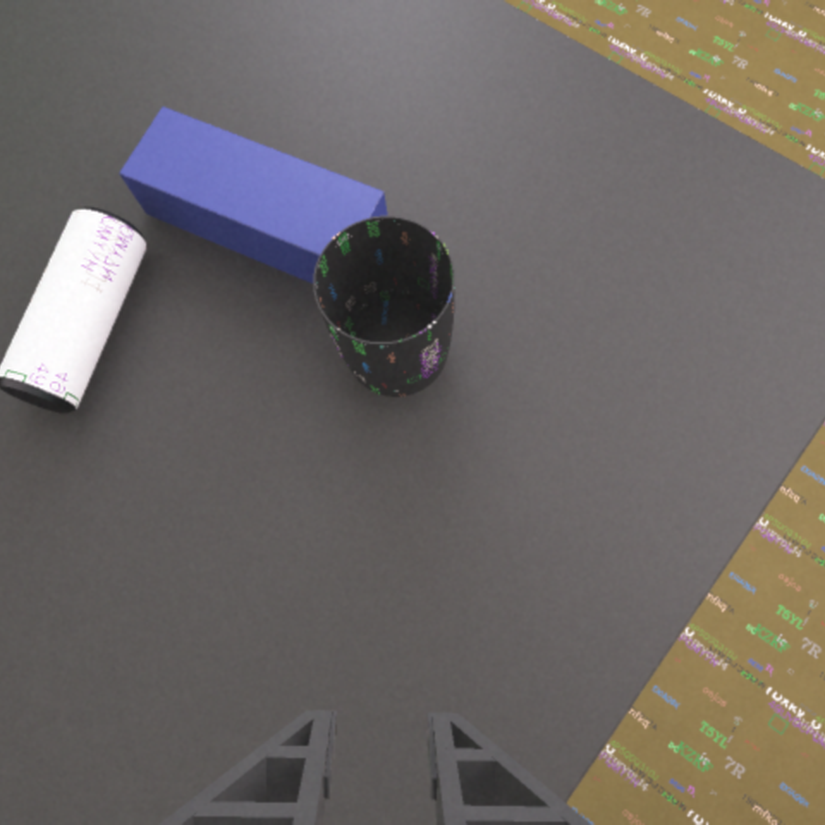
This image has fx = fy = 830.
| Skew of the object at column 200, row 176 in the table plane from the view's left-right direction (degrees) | 26 degrees |
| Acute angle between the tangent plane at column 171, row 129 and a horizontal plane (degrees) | 0 degrees |
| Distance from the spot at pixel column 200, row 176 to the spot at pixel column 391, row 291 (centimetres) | 15 cm |
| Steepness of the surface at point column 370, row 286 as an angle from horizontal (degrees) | 86 degrees |
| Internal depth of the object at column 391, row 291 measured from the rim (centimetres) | 10 cm |
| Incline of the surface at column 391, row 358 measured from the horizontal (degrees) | 89 degrees |
